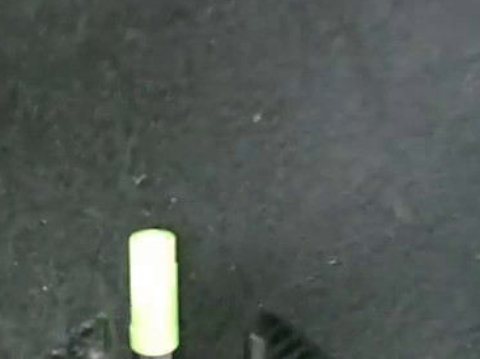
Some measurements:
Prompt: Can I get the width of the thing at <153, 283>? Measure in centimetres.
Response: 1.0

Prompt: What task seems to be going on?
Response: The gripper seems to be reaching toward or handling an object over a dark surface.

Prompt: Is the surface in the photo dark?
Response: Yes, it is dark.

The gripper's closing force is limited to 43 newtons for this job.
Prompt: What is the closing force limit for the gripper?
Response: The closing force limit is 43 newtons.

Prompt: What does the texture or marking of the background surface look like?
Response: It is dark grey and mottled, with a few small pale specks scattered on it.

